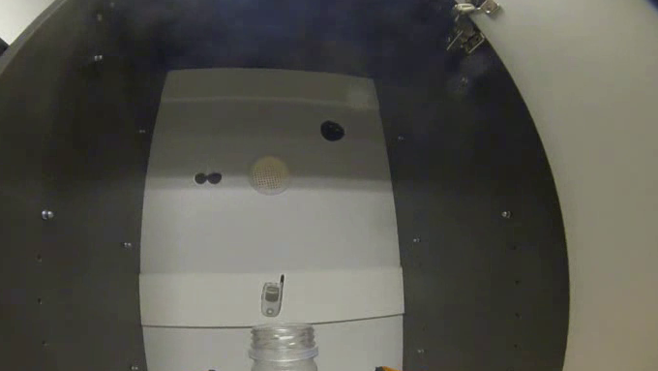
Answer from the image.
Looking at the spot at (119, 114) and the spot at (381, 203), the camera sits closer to the spot at (119, 114).
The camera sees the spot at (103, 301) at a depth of 200mm.
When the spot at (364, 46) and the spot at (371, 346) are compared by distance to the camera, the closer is the spot at (371, 346).
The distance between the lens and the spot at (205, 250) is 341mm.
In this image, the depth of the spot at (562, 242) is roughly 166mm.
